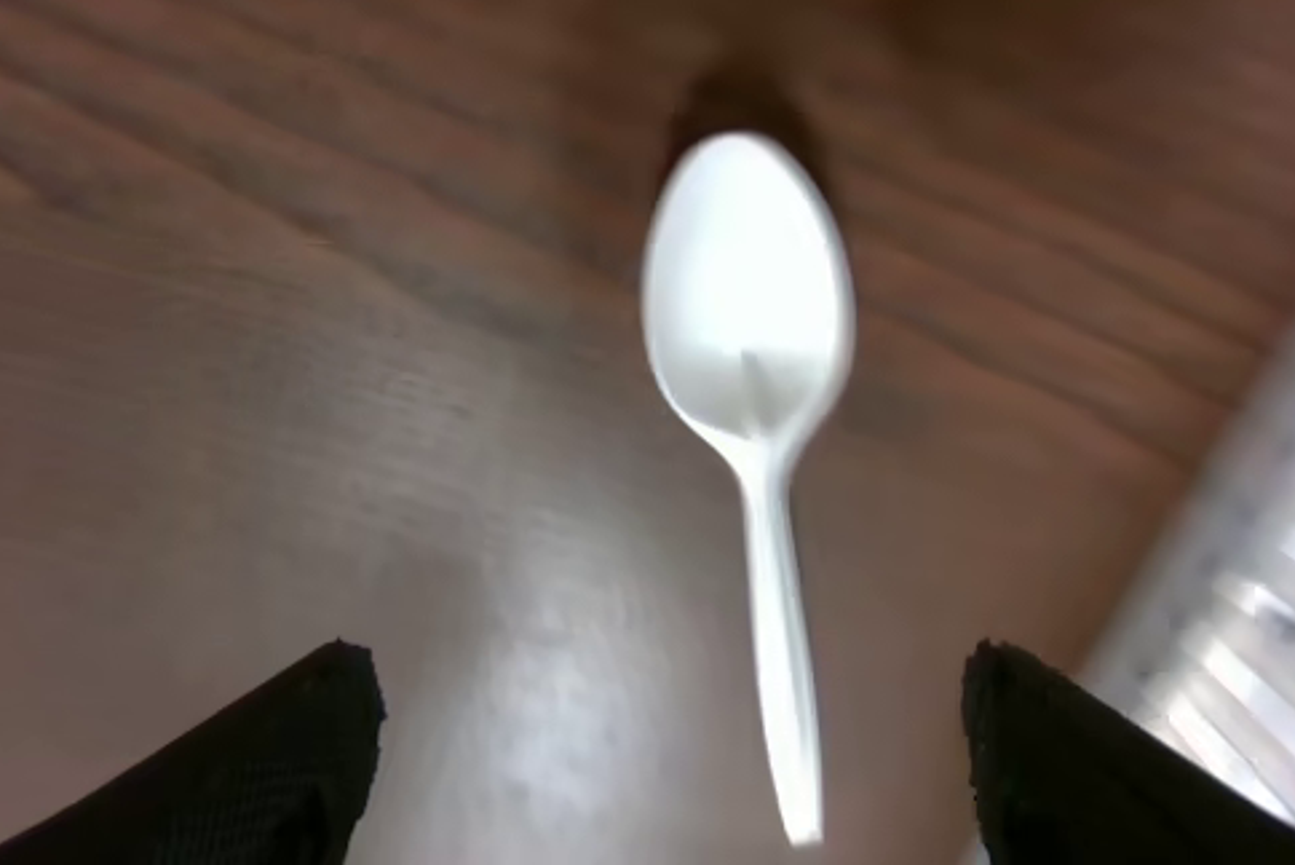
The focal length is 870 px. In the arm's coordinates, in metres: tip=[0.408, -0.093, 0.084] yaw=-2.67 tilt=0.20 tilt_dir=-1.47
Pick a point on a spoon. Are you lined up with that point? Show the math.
Spoon: pixel (755, 411)
Going straight down, the gripper lands at: (627, 434)
Error right in the image ~ 0.026 m
Error up in the image ~ 0.006 m
Image right, in the arm's axes = (cos(yaw), sin(yaw)) = (cos(-2.67), sin(-2.67)) = (-0.891, -0.454)
Image up, in the arm's axes = (-sin(yaw), cos(yaw)) = (0.454, -0.891)
Move = error right * image right + error up * image up = 0.026 * (-0.891, -0.454) + 0.006 * (0.454, -0.891) = (-0.020, -0.017) m
New position = tip + move = (0.408, -0.093) + (-0.020, -0.017) = (0.388, -0.110) m
Distance to move = sqrt((-0.020)**2 + (-0.017)**2) = 0.026 m
Lined up (within 0.02 m)? 0.026 >= 0.02, so no
